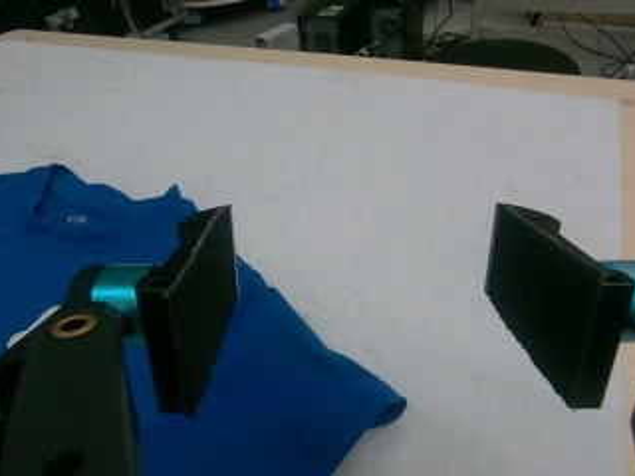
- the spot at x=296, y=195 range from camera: 294 mm
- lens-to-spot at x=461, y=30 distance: 1830 mm
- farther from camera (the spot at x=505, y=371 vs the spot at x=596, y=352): the spot at x=505, y=371
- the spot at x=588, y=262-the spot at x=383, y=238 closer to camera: the spot at x=588, y=262
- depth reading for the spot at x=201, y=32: 2464 mm
